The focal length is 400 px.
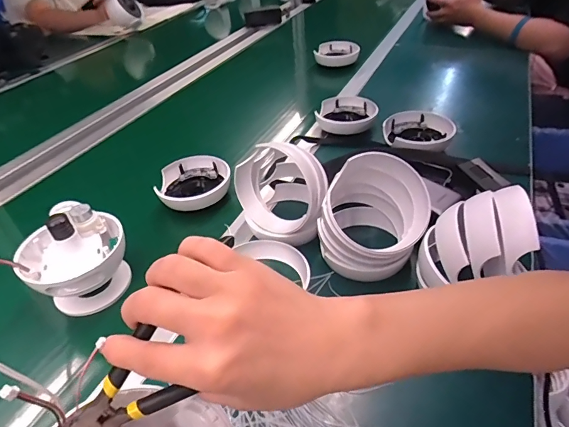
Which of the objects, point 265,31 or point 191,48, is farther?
point 191,48

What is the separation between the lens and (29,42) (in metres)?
1.244

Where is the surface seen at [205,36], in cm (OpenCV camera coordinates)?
(-38.2, -85.6, 191.9)

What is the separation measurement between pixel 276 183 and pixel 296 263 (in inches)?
6.31

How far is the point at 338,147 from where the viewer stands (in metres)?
0.752

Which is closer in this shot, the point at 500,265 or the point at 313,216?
the point at 500,265

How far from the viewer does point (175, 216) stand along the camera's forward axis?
638 millimetres

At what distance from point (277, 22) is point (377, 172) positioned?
114.5 cm

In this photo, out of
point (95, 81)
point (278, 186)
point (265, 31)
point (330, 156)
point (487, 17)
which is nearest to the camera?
point (278, 186)

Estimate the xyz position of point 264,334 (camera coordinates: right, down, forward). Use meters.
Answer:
(-0.010, 0.058, 0.189)

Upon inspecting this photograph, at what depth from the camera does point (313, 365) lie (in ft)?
0.646

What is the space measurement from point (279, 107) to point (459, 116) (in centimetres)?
74.8

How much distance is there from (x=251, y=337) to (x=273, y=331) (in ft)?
0.041

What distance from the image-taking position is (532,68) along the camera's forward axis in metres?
1.336

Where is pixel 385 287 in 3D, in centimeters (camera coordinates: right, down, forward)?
(12.5, 9.2, 49.1)

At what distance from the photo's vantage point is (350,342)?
20.4 cm

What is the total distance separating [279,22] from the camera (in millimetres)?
1436

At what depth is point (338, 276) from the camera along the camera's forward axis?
19.08 inches

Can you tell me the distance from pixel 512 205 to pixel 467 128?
2.497 ft

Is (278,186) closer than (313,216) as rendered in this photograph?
No

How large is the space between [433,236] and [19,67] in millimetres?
1406

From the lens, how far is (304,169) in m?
0.470

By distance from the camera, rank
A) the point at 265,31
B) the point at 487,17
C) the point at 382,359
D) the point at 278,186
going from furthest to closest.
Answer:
the point at 265,31, the point at 487,17, the point at 278,186, the point at 382,359
